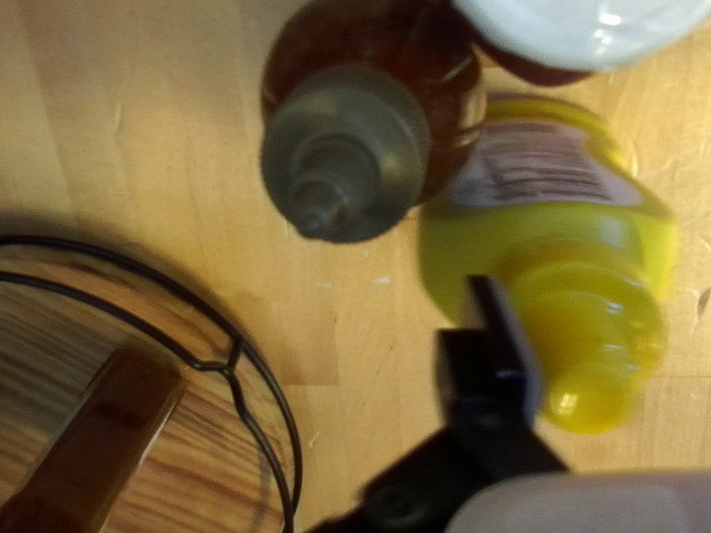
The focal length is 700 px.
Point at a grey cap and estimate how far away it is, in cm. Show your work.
Pixel: (348, 135)
Edge pixels: (285, 216), (409, 92)
Size in the image = √((409 - 285)² + (216 - 92)²) = 175 px
True size ≈ 3.3 cm
Distance = focal length × true size / size in the image = 700 × 3.3 / 175 = 13.2 cm
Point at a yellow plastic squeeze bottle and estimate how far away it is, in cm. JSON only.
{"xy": [543, 219], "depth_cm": 16.5}
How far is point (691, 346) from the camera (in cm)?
30.4
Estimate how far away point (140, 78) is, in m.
0.28
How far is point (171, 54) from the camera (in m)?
0.28
